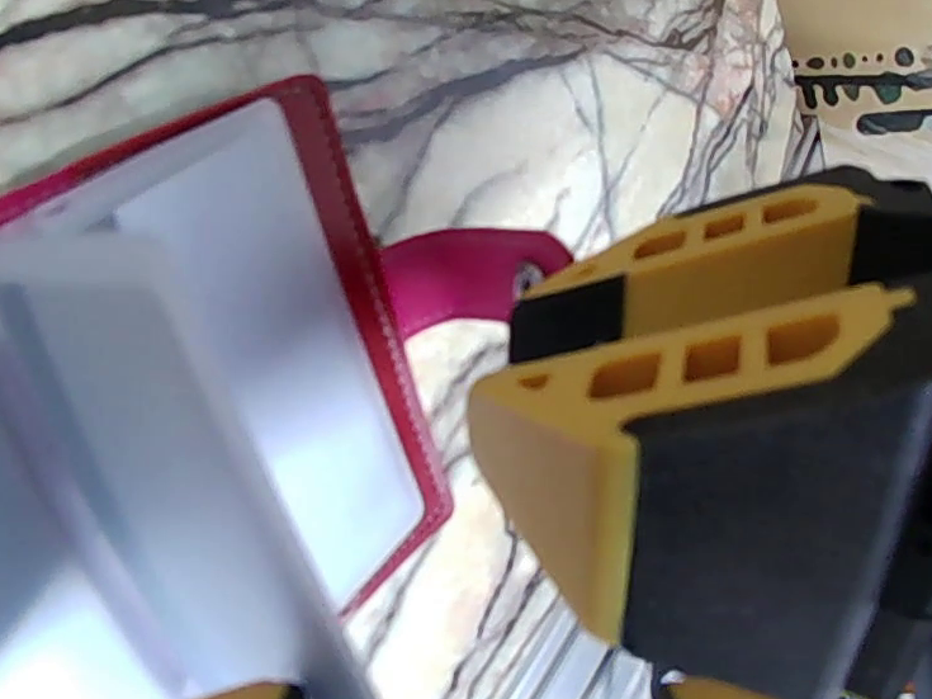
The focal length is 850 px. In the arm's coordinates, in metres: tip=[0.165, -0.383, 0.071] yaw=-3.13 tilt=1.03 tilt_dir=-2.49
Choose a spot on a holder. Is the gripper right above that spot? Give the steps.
Holder: at (331, 188)
Spot straight below the gripper: (181, 605)
Gap right in the picture ≈ 0.043 m
Gap up in the picture ≈ 0.073 m
Picture right, in the arm's axes = (cos(yaw), sin(yaw)) = (cos(-3.13), sin(-3.13)) = (-1.000, -0.012)
Picture up, in the arm's axes = (-sin(yaw), cos(yaw)) = (0.012, -1.000)
Move = gap right × picture right + gap up × picture up = 0.043 × (-1.000, -0.012) + 0.073 × (0.012, -1.000) = (-0.042, -0.074) m
New position = tip + move = (0.165, -0.383) + (-0.042, -0.074) = (0.123, -0.457) m
Length of the move = √((-0.042)² + (-0.074)²) = 0.085 m
Lined up (within 0.02 m)? 0.085 ≥ 0.02, so no
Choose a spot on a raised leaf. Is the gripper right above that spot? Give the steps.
Raised leaf: at (162, 435)
Spot straight below the gripper: (181, 605)
Gap right in the picture ≈ -0.030 m
Gap up in the picture ≈ 0.032 m
Picture right, in the arm's axes = (cos(yaw), sin(yaw)) = (cos(-3.13), sin(-3.13)) = (-1.000, -0.012)
Picture up, in the arm's axes = (-sin(yaw), cos(yaw)) = (0.012, -1.000)
Move = gap right × picture right + gap up × picture up = -0.030 × (-1.000, -0.012) + 0.032 × (0.012, -1.000) = (0.030, -0.032) m
New position = tip + move = (0.165, -0.383) + (0.030, -0.032) = (0.195, -0.415) m
Length of the move = √(0.030² + (-0.032)²) = 0.044 m
Lined up (within 0.02 m)? 0.044 ≥ 0.02, so no
